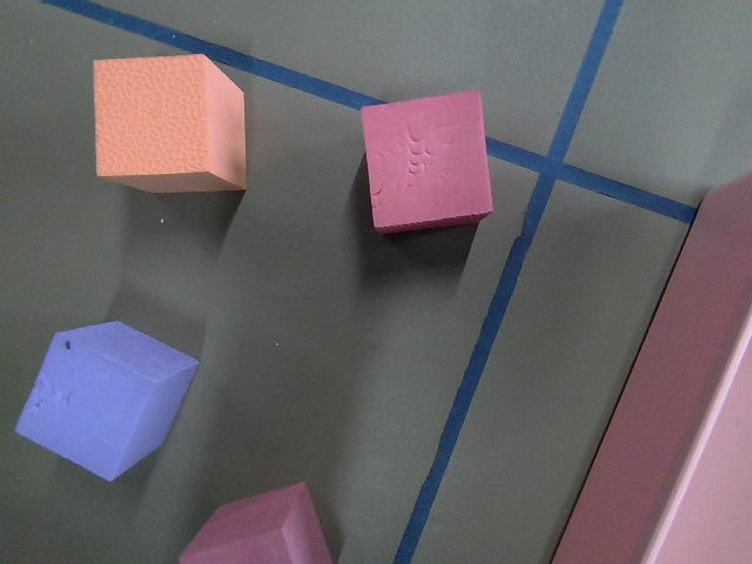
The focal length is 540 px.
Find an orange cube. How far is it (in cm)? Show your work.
Location: (168, 112)
Edges: (95, 126), (243, 121)
Size in the image = √((243 − 95)² + (126 − 121)²) = 148 px
True size ≈ 8.1 cm
Depth = focal length × true size / size in the image = 540 × 8.1 / 148 = 29.6 cm
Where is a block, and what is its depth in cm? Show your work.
Location: (111, 387)
Edges: (73, 461), (136, 330)
Size in the image = √((136 − 73)² + (461 − 330)²) = 145 px
True size ≈ 8.1 cm
Depth = focal length × true size / size in the image = 540 × 8.1 / 145 = 30.2 cm
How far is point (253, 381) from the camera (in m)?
0.339
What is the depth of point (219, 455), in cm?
34.2
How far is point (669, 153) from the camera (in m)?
0.316
